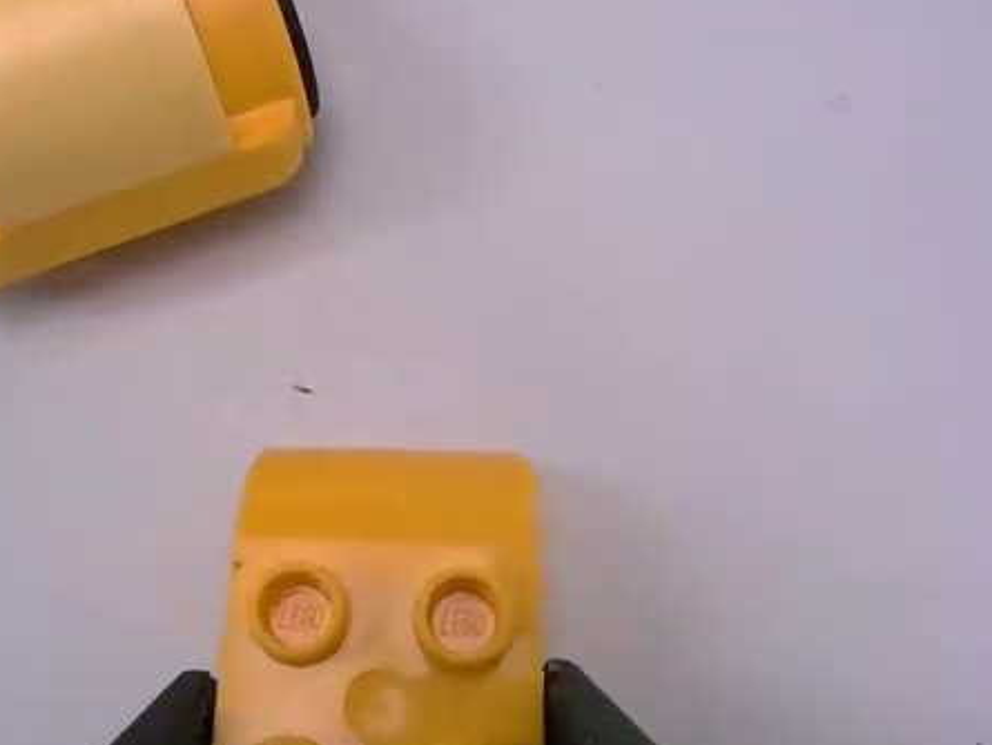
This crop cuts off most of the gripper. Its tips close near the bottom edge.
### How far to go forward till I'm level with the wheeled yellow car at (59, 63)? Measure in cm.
3.7 cm or so.

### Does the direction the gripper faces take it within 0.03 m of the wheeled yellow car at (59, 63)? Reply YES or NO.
NO

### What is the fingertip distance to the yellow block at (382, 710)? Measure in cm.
1.6 cm in a straight line.

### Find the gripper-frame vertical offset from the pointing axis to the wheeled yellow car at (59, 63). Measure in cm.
You'd move 6.3 cm up.

